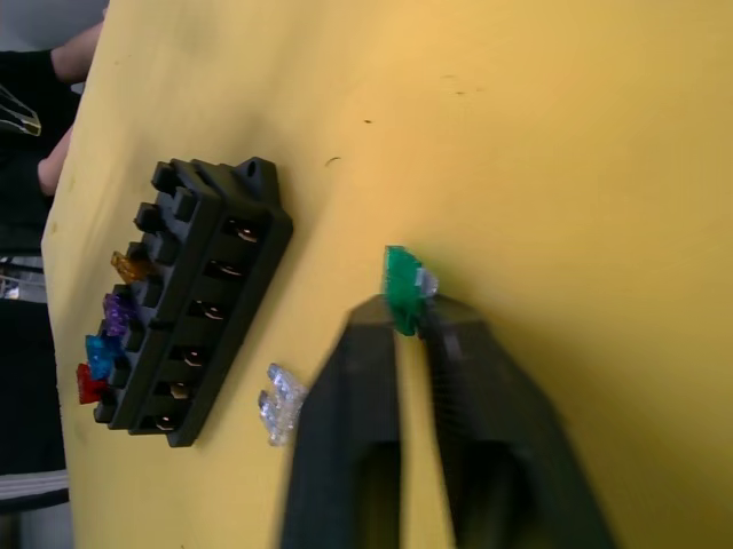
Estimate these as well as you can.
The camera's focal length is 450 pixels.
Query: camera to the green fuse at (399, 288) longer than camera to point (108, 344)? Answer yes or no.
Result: No.
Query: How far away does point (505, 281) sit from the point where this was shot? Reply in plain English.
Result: The depth of point (505, 281) is 8.5 cm.
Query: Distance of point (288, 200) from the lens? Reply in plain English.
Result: Looking through the camera, point (288, 200) is about 14.4 cm away.
